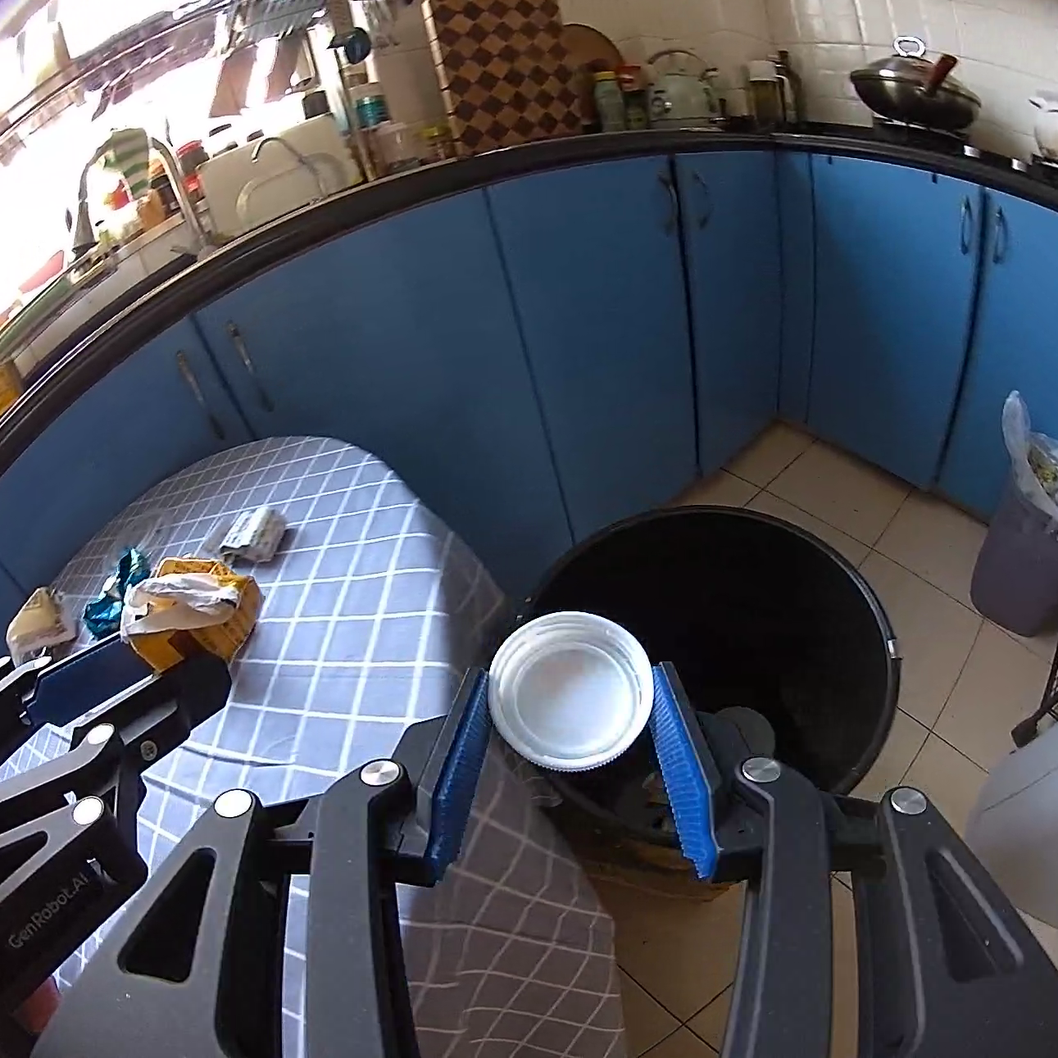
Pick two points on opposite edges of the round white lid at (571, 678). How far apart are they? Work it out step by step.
Real size ≈ 4.1 cm
Edge pixels: (571, 611), (571, 772)
Apparent size = 772 − 611 = 161 px
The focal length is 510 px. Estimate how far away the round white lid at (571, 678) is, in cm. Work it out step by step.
Depth = focal length × real size ÷ apparent size = 510 × 4.1 ÷ 161 = 13.0 cm
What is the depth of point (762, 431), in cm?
126.2
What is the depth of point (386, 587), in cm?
23.5
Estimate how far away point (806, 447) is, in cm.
120.5
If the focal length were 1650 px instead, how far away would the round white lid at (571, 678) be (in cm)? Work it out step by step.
Depth = focal length × real size ÷ apparent size = 1650 × 4.1 ÷ 161 = 42.0 cm
